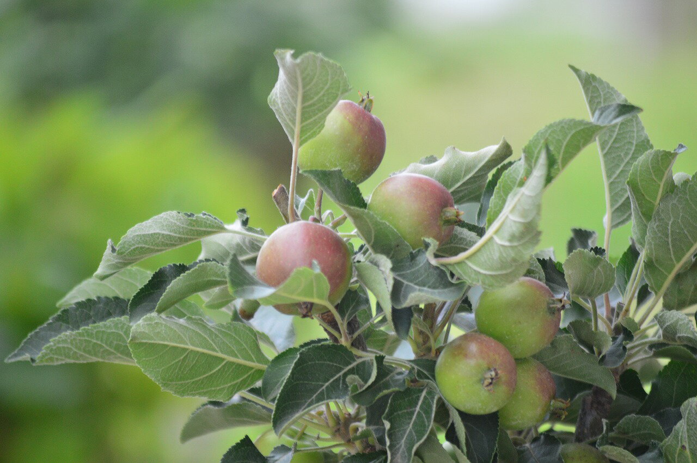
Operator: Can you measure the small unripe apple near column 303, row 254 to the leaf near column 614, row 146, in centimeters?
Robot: 19.9 centimeters
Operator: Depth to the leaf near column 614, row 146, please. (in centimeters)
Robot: 52.4 centimeters
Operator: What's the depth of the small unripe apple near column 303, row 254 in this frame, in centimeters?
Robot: 41.9 centimeters
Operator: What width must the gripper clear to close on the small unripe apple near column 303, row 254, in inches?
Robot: 1.6 inches
